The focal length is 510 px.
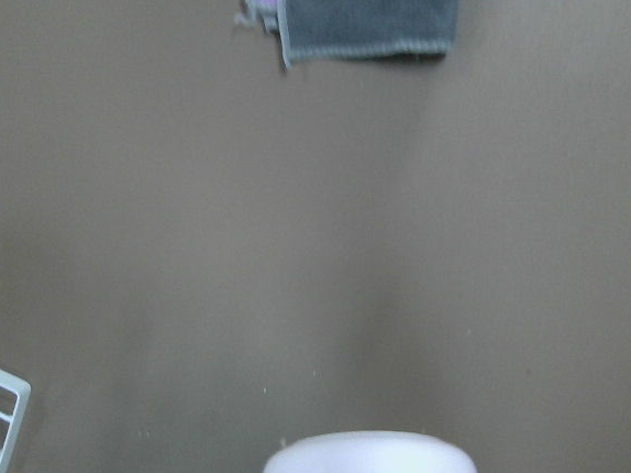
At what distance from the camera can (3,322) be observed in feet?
1.290

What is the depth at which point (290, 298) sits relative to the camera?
0.358 meters

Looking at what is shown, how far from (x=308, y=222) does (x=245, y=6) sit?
5.68 inches

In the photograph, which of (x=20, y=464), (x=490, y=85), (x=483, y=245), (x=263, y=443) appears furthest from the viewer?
(x=20, y=464)

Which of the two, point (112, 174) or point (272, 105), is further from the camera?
point (112, 174)

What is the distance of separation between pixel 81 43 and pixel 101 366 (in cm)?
23.3

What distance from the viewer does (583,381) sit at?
0.342m

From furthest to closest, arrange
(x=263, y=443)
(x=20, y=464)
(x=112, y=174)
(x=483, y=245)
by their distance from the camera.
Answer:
(x=20, y=464) → (x=263, y=443) → (x=112, y=174) → (x=483, y=245)

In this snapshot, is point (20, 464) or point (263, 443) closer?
point (263, 443)

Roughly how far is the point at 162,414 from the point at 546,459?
0.283 meters

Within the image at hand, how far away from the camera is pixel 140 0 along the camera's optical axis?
0.332 meters

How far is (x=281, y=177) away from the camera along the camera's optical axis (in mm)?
342

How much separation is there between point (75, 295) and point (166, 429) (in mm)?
123

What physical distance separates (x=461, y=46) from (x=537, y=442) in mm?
273

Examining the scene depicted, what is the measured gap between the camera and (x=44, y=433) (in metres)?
0.408

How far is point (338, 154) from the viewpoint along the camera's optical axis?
0.334m

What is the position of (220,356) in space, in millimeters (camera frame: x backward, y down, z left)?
(-374, 88, 70)

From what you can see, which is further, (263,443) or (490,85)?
(263,443)

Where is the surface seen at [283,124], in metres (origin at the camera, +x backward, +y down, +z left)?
(-0.335, -0.074, 0.021)

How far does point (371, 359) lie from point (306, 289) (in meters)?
0.068

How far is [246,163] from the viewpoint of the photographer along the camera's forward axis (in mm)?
344

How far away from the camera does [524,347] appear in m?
0.343

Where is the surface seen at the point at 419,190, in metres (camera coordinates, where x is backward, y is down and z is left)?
(-0.332, -0.030, -0.068)
